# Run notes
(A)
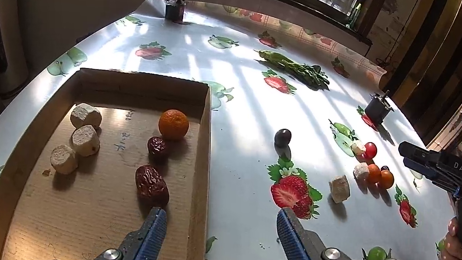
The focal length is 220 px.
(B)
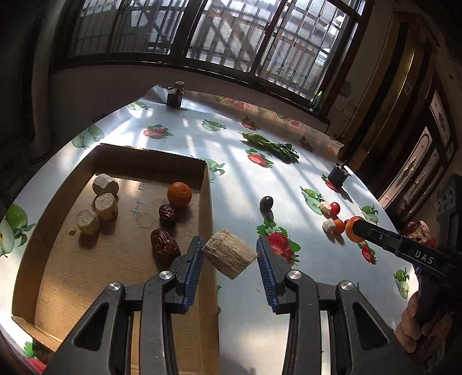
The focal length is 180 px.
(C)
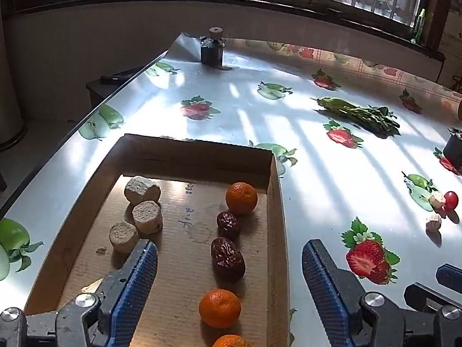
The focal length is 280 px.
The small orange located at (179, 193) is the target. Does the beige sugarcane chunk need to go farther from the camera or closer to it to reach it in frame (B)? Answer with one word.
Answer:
Farther
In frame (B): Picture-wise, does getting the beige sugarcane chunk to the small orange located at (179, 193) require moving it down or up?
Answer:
Up
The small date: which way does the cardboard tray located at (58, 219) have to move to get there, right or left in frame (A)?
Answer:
Right
